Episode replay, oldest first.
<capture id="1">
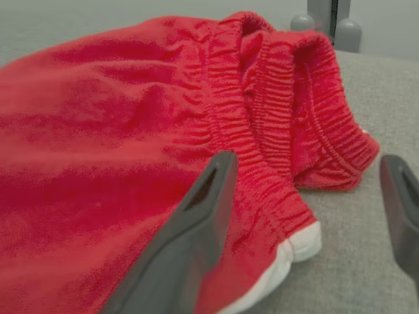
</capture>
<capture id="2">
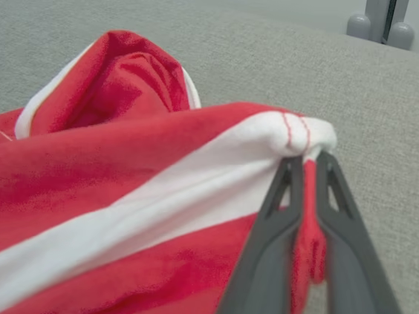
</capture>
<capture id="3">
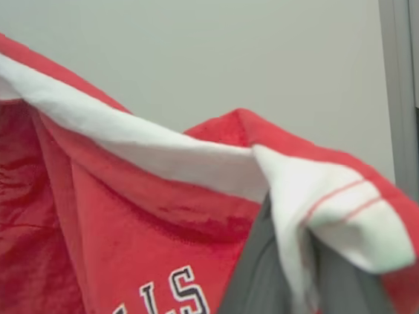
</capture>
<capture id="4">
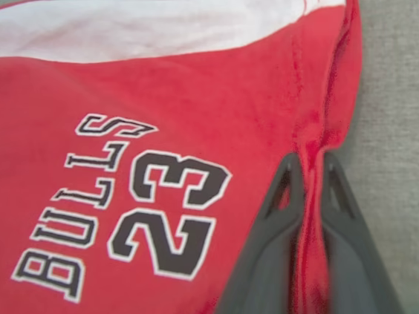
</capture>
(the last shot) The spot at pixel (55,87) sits 18 centimetres from the camera.
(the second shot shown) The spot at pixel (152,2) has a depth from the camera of 38 centimetres.
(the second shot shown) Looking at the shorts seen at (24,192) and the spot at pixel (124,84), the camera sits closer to the shorts seen at (24,192).
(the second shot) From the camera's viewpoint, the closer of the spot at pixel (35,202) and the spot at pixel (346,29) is the spot at pixel (35,202).
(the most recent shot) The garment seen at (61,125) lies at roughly 17 centimetres from the camera.
